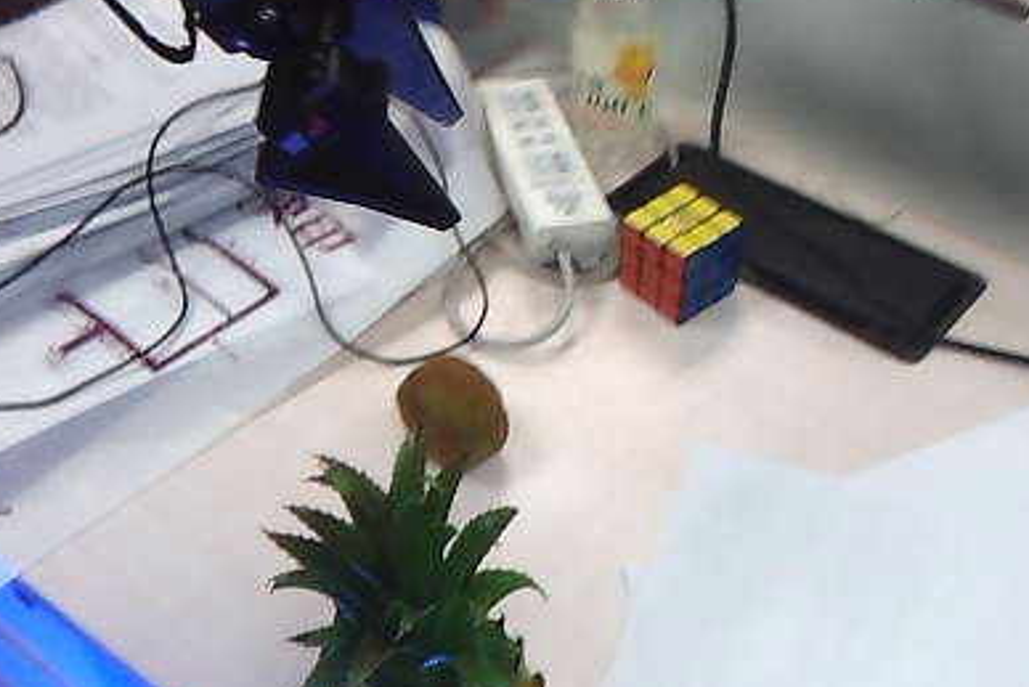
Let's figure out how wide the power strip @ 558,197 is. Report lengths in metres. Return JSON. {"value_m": 0.061}
